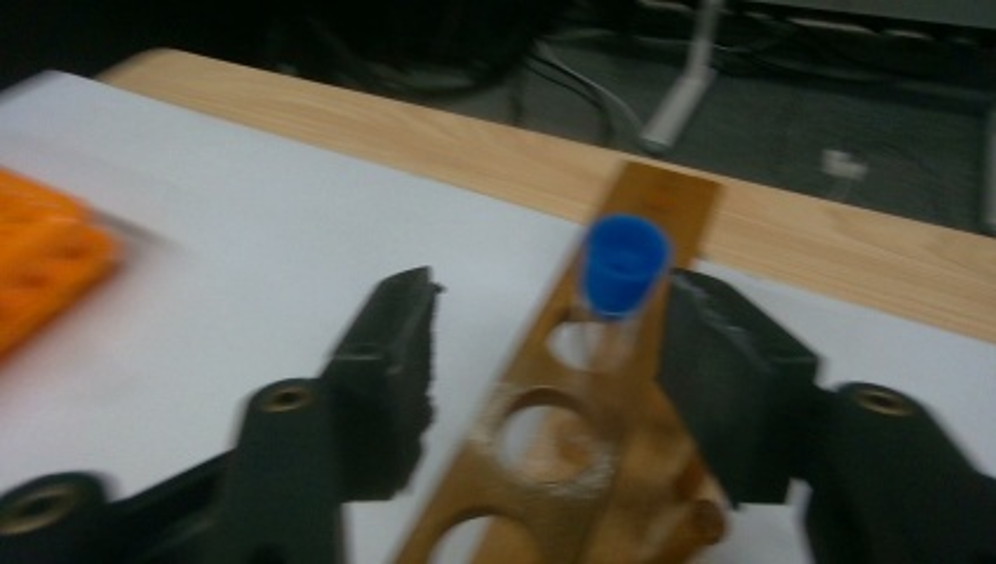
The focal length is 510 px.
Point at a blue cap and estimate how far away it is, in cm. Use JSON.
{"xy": [628, 254], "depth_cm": 10.0}
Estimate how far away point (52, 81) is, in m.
0.45
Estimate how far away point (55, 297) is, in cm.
25.7
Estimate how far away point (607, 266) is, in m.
0.10
